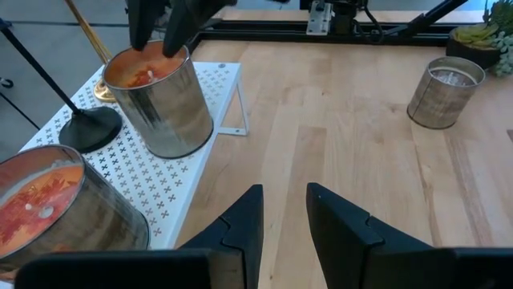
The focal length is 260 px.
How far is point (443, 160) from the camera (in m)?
0.396
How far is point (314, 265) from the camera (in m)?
0.316
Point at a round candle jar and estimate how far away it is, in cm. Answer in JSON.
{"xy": [66, 213], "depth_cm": 13.4}
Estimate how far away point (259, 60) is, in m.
0.613
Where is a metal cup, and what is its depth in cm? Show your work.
Position in the image: (453, 77)
Opposite edges: (421, 77), (464, 105)
Apparent size = √((464 − 421)² + (105 − 77)²) = 51 px
Real size ≈ 7.6 cm
Distance from the camera = focal length × real size / apparent size = 260 × 7.6 / 51 = 38.7 cm
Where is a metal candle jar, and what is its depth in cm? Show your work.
Position in the image: (163, 104)
Opposite edges: (125, 113), (199, 86)
Apparent size = √((199 − 125)² + (113 − 86)²) = 79 px
Real size ≈ 6.7 cm
Distance from the camera = focal length × real size / apparent size = 260 × 6.7 / 79 = 22.1 cm
